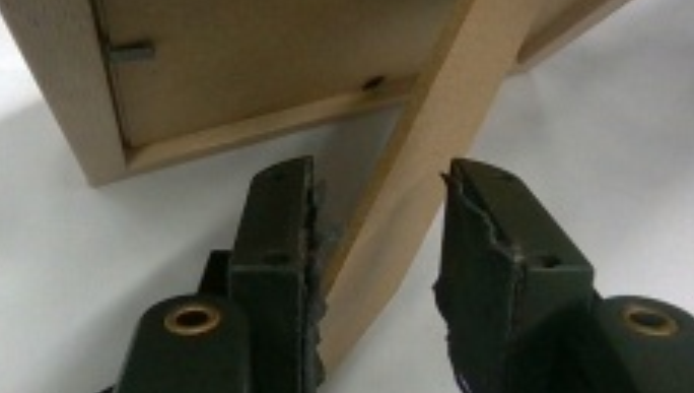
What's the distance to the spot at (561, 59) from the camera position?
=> about 0.191 m
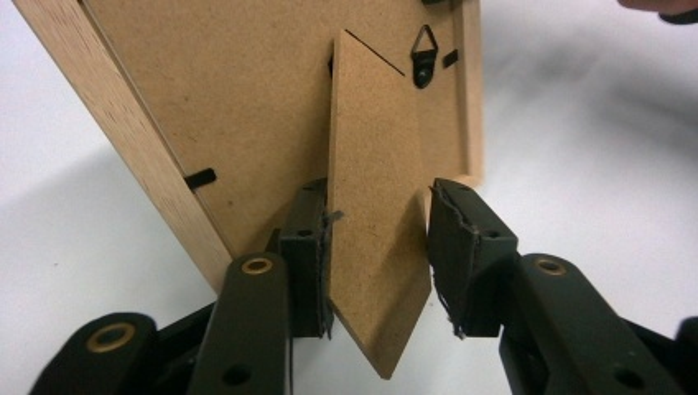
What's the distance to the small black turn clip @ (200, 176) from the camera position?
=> about 0.106 m
